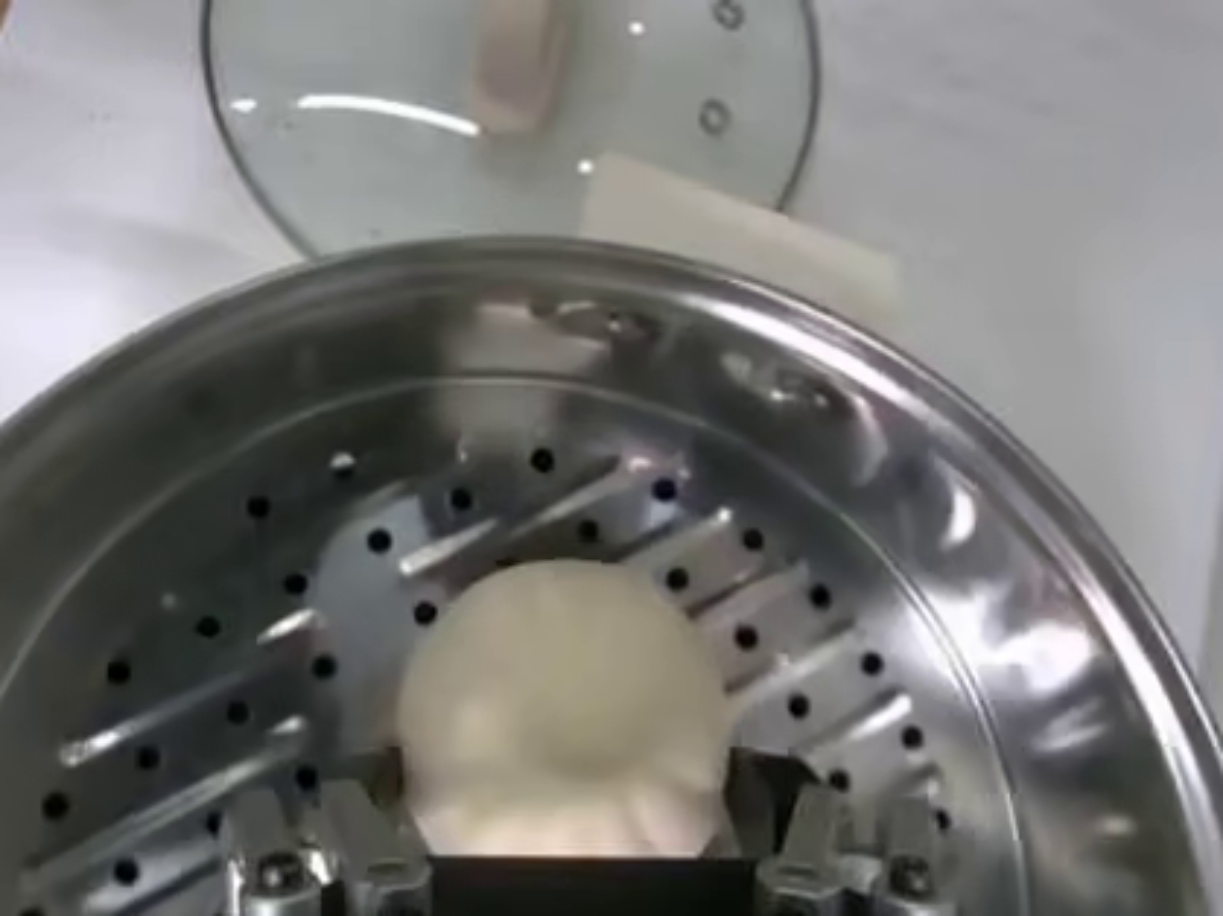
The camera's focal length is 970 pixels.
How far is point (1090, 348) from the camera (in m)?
0.459
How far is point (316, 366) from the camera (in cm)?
22.7
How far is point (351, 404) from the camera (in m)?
0.257
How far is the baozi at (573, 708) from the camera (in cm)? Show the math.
Physical size ≈ 8.1 cm
Endpoints: (398, 708), (734, 708)
Size in pixels = 734 - 398 = 336 px
Depth = focal length · physical size / size in pixels = 970 · 8.1 / 336 = 23.4 cm
